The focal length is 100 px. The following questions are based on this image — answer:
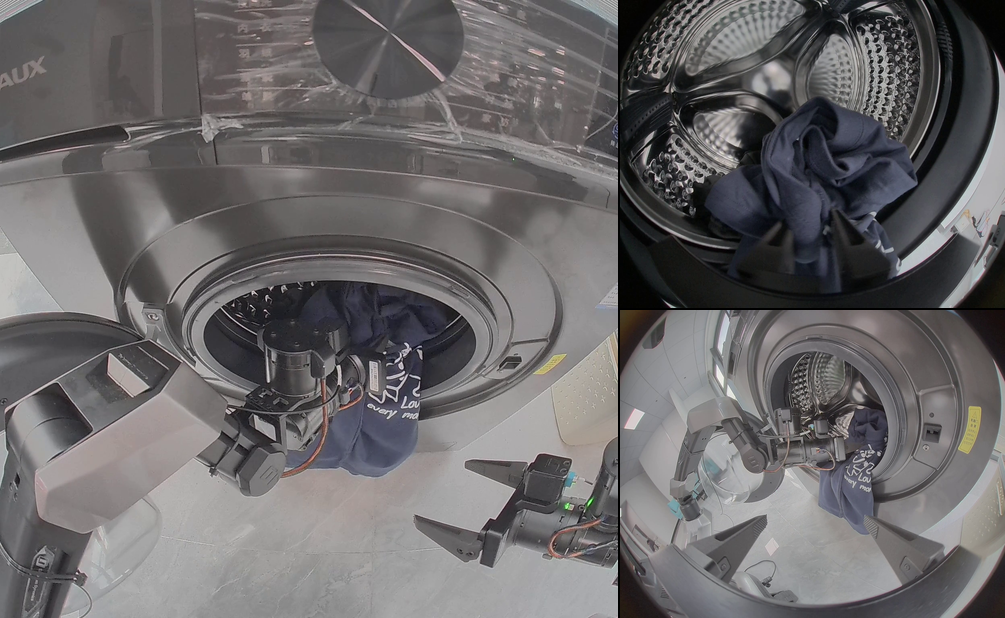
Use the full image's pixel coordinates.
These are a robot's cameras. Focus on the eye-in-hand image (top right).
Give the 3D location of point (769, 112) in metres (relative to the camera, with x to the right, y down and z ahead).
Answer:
(-0.089, -0.086, 0.196)

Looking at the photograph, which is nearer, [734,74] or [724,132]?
[734,74]

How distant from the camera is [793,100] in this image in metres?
0.197

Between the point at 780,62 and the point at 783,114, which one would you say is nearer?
the point at 780,62

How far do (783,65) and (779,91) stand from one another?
0.048 metres

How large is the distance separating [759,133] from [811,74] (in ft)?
0.569

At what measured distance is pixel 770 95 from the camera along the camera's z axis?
178mm

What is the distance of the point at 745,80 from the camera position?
0.481 feet

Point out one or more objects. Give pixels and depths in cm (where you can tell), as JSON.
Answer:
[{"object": "navy garment", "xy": [828, 160]}, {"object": "steel drum", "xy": [740, 80], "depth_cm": 14.2}]

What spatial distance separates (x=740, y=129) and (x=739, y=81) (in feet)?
0.346

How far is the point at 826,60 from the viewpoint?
179mm

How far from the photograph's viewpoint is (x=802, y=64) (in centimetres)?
16.1

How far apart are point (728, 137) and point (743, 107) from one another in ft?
0.292

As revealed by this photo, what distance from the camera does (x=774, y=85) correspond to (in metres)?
0.169

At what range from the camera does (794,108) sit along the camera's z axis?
0.208m

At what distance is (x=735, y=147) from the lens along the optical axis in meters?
0.230

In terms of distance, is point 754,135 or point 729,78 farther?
point 754,135

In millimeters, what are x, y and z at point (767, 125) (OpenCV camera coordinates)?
(-98, -60, 216)
